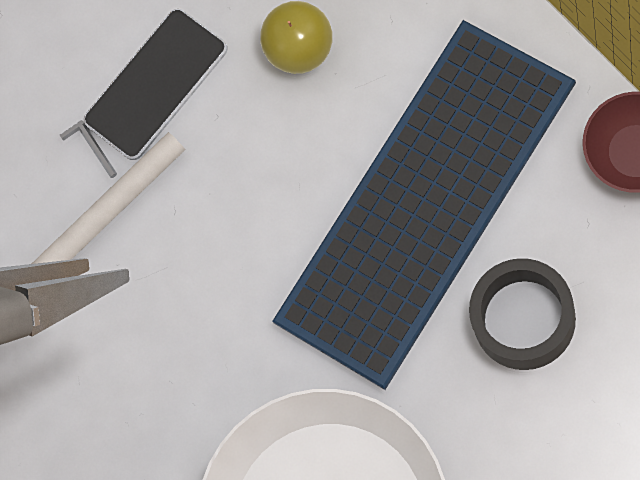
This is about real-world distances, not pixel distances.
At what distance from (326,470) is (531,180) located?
13.66 inches

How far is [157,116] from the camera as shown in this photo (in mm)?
2084

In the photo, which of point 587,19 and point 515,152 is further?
point 587,19

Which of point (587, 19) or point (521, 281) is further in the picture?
point (587, 19)

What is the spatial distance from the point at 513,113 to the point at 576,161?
0.254 ft

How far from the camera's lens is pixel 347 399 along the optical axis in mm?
1949

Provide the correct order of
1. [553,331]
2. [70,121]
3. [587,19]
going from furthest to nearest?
1. [587,19]
2. [70,121]
3. [553,331]

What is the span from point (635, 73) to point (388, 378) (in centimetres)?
74.4

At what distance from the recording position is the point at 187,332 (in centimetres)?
203.0

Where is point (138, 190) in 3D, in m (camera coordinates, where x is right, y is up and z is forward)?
(-0.182, 0.050, 2.057)

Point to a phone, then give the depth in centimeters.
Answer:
(155, 84), 209.3 centimeters

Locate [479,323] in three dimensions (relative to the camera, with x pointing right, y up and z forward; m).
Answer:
(0.150, -0.079, 1.937)

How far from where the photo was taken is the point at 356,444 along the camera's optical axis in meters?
1.971

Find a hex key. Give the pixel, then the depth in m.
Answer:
(92, 144), 2.089 m

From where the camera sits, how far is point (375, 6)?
2085mm

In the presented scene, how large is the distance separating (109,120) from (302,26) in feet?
0.745

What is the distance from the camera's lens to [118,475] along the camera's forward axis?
2005 millimetres

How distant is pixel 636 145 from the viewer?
2001 millimetres

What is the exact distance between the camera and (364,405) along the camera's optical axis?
194.6 centimetres
